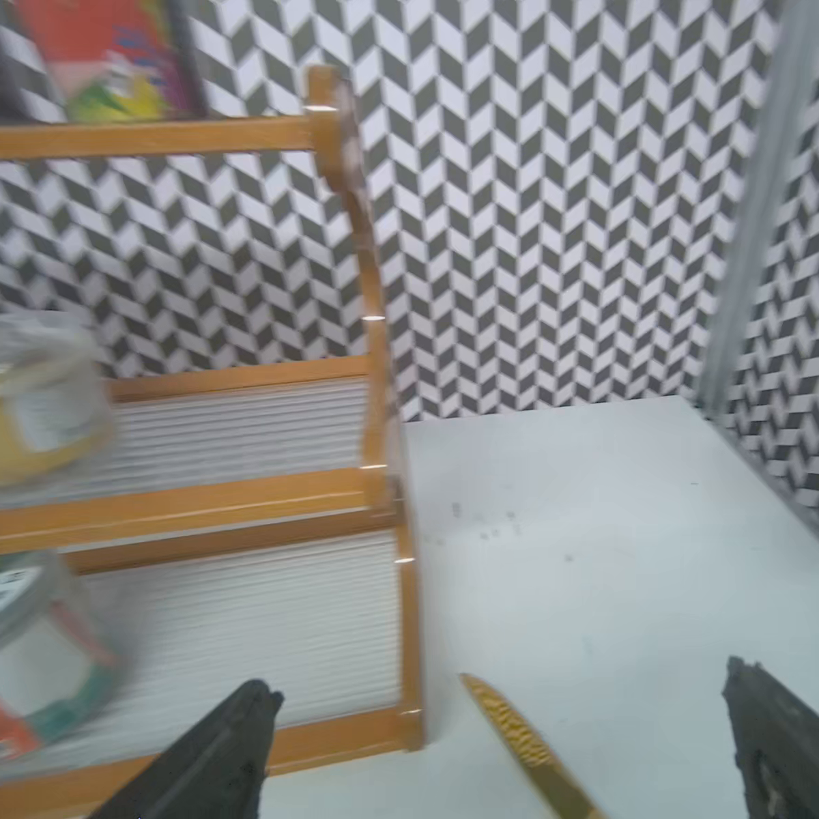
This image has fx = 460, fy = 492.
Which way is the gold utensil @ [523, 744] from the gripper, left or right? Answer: Right.
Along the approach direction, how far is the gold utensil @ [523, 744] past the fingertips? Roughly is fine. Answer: 108 millimeters.
